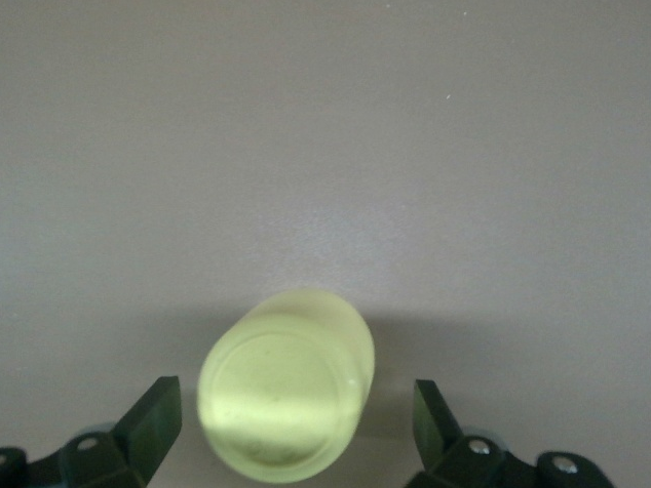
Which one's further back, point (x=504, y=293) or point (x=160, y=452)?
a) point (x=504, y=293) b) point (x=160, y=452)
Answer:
a) point (x=504, y=293)
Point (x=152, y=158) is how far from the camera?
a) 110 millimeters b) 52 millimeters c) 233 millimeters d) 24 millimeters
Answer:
c) 233 millimeters
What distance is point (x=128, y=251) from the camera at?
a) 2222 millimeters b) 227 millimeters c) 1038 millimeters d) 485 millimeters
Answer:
b) 227 millimeters
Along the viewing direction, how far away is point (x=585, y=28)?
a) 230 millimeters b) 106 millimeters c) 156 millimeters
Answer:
a) 230 millimeters
